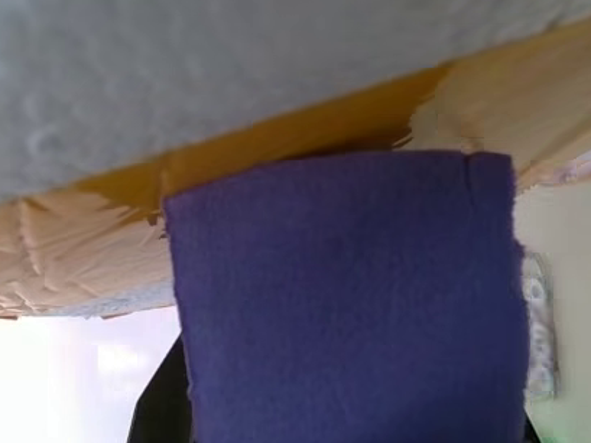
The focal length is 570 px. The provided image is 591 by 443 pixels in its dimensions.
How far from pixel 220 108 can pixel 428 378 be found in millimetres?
32

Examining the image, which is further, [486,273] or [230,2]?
[486,273]

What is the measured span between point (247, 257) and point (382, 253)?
13 mm

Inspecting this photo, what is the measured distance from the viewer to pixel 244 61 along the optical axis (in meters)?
0.041

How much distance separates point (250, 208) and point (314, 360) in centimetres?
1.6

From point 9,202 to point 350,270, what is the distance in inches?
1.31

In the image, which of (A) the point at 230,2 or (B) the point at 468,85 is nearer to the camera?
(A) the point at 230,2

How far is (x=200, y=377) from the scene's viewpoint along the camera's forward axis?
5.4cm

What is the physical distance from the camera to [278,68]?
43 millimetres

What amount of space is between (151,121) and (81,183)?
0.013 metres

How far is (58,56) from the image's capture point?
0.037 metres

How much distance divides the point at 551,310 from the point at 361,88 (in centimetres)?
37.7

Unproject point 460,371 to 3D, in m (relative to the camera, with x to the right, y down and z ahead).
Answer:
(0.016, 0.015, 0.056)

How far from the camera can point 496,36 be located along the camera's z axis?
0.158 feet

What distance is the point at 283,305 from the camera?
0.054 metres

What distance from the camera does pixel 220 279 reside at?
5.4 cm

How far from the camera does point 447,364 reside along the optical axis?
55 mm

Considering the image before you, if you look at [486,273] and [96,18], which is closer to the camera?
[96,18]

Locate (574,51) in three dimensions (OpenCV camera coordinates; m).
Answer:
(0.027, -0.016, 0.057)

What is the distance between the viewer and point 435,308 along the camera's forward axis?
0.055m

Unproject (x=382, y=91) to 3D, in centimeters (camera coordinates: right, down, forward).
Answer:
(0.8, -1.2, 5.1)
